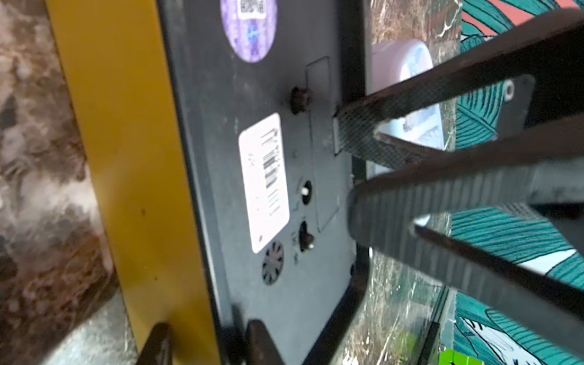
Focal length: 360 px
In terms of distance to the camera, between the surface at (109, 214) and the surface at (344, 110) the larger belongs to the surface at (344, 110).
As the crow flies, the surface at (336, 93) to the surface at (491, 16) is 64.1 cm.
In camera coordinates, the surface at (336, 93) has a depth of 13.0 cm.
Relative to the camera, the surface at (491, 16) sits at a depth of 64.9 cm.
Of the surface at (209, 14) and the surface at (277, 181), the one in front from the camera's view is the surface at (209, 14).
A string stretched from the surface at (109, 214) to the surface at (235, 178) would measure 3.5 cm.
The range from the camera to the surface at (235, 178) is 8.5 cm.
